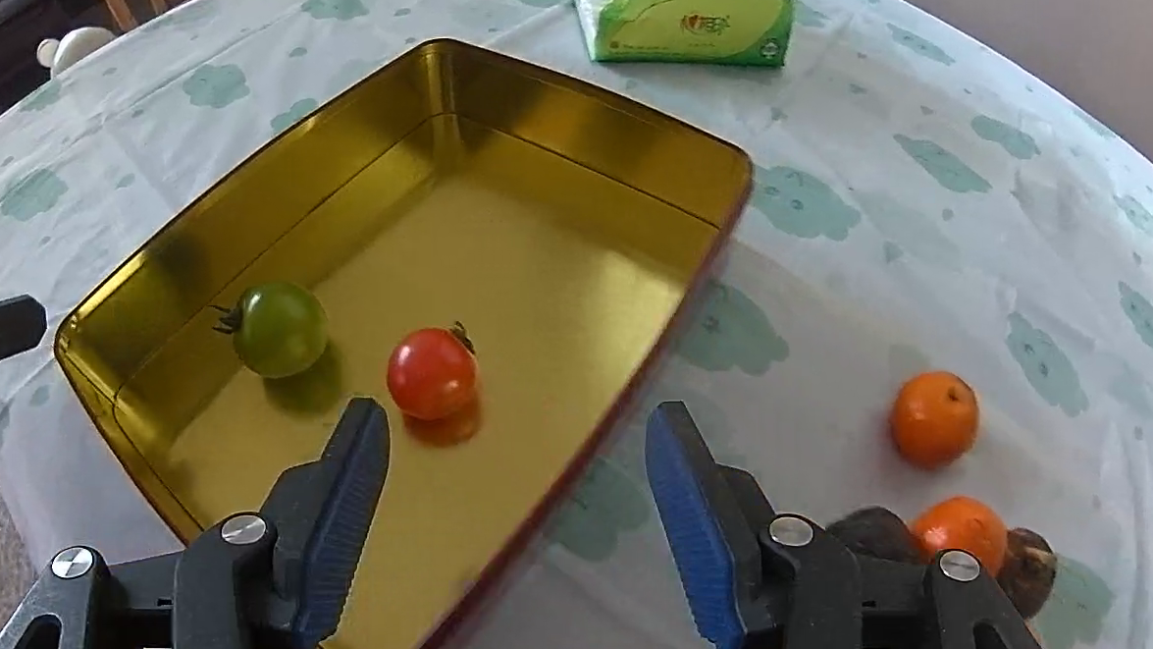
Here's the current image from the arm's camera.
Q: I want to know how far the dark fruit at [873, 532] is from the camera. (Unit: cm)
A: 14.6 centimeters from the camera.
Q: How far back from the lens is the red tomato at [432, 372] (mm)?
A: 196 millimeters or so.
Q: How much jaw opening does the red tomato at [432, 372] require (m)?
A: Somewhere near 0.031 meters.
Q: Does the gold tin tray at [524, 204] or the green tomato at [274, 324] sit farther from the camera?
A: The gold tin tray is farther.
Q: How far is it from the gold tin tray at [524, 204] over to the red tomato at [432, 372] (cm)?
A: Somewhere around 11.1 centimeters.
